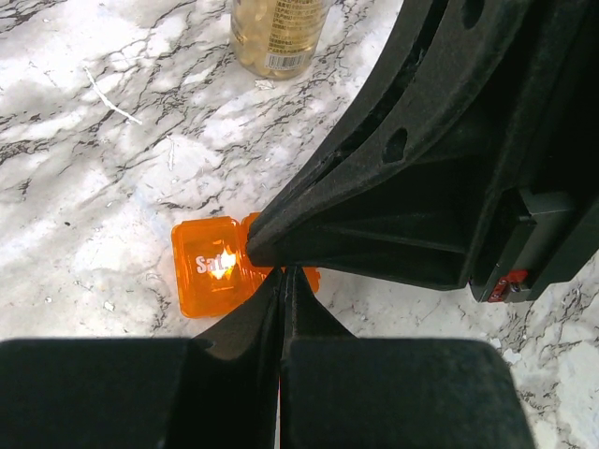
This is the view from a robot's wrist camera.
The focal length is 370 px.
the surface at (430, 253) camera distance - 0.13 m
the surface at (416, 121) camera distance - 0.08 m
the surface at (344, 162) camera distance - 0.11 m
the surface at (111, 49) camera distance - 0.19 m
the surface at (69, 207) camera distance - 0.16 m
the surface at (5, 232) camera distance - 0.15 m
